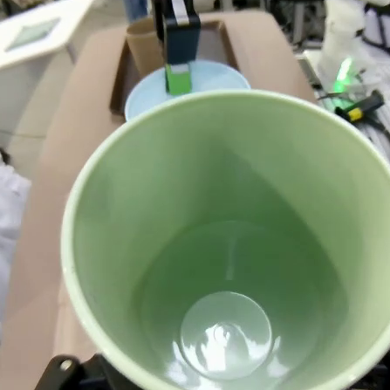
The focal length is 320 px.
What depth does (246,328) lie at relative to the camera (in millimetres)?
167

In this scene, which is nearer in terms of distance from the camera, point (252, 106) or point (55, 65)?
point (252, 106)

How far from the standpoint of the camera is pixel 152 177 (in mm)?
116

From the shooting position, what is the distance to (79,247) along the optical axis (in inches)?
3.20

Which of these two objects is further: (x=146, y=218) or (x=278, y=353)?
(x=278, y=353)

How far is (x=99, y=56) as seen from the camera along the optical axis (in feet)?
2.736

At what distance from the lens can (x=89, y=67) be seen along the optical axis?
2.645 ft

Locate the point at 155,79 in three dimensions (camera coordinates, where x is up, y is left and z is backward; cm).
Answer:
(11.5, 4.0, -30.3)

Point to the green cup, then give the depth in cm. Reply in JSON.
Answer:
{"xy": [235, 249], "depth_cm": 15.9}

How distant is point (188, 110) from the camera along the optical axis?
10.6 cm

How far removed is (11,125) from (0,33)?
1.086 m

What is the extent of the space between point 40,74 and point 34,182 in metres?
2.512

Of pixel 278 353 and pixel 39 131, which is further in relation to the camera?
pixel 39 131

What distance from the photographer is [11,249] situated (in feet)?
1.718

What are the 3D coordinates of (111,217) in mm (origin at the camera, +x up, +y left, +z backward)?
(-7, 28, -103)

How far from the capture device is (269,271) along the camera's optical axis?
158 millimetres

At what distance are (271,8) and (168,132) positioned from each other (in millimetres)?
2726

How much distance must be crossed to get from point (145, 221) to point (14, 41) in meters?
1.366
